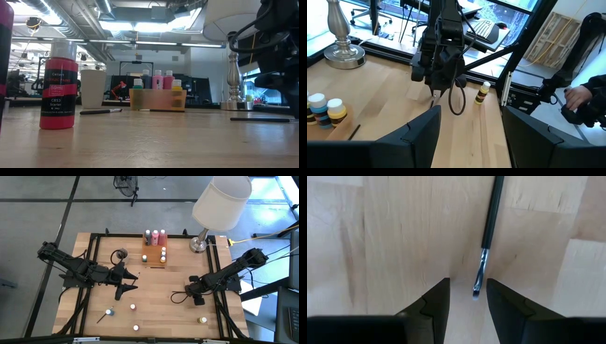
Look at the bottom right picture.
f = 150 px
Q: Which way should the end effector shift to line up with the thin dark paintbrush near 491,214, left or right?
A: For the thin dark paintbrush near 491,214, it's right.
